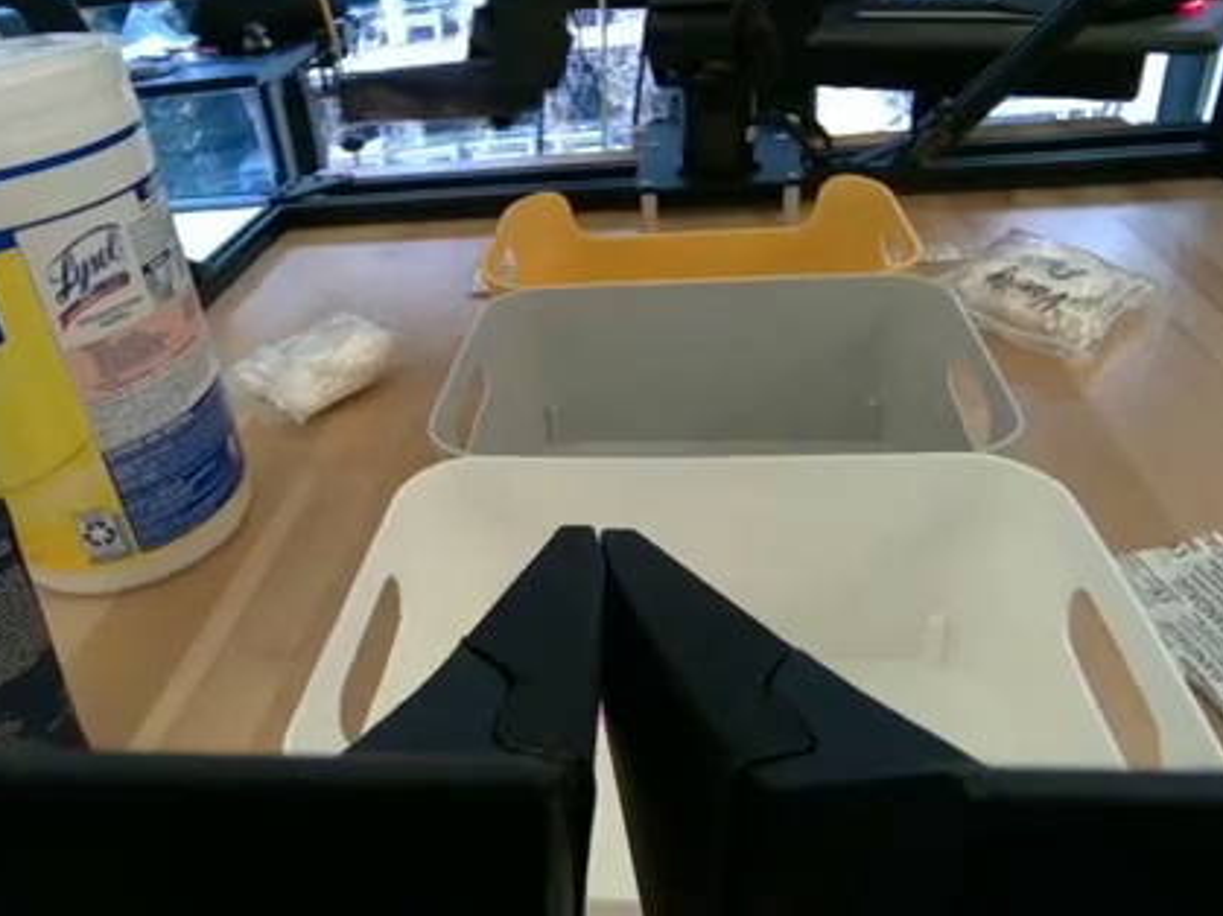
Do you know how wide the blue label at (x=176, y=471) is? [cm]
5.8 cm.
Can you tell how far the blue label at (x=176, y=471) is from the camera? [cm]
39.4 cm.
